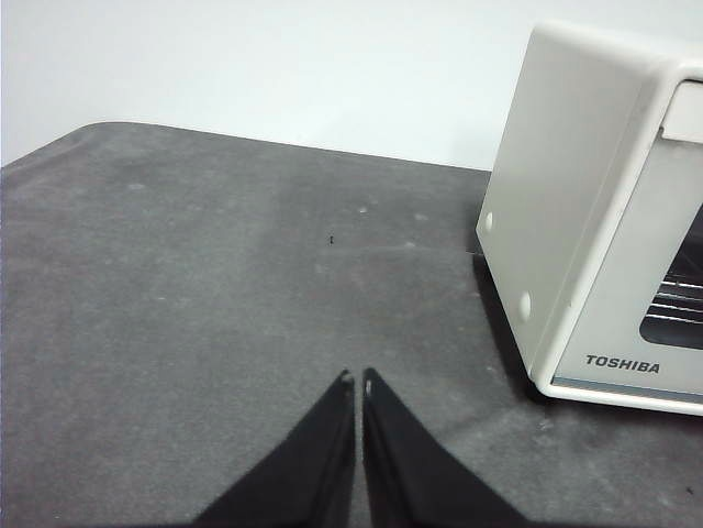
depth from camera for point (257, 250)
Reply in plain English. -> Maybe 43.7 cm.
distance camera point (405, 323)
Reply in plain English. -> About 37.1 cm.
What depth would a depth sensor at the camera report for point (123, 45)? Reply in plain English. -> That's 64.3 cm.
